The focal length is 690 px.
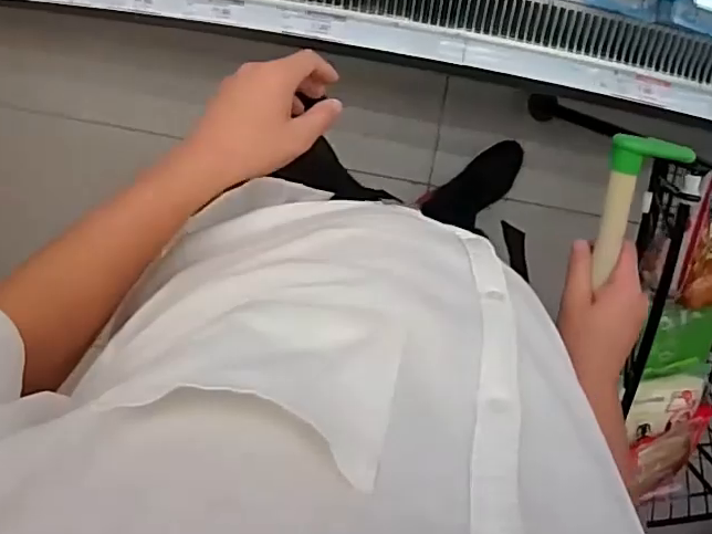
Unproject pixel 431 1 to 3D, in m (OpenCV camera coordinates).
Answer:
(0.129, -0.412, 1.019)

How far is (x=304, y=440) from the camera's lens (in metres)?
0.262

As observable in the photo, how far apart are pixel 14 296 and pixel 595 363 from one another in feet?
1.595

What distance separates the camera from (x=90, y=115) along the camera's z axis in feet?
5.111

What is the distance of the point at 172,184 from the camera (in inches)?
19.68

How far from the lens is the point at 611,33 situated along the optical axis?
104.2 centimetres

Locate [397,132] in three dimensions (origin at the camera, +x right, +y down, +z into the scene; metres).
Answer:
(0.100, -0.317, 1.606)

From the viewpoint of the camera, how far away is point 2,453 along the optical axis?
0.220m

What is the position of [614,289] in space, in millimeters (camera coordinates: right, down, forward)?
(242, 28, 608)

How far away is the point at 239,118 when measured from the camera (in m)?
0.517

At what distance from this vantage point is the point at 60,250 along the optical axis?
0.458 metres

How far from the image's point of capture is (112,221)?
47.4cm

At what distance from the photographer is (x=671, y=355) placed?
0.886 meters
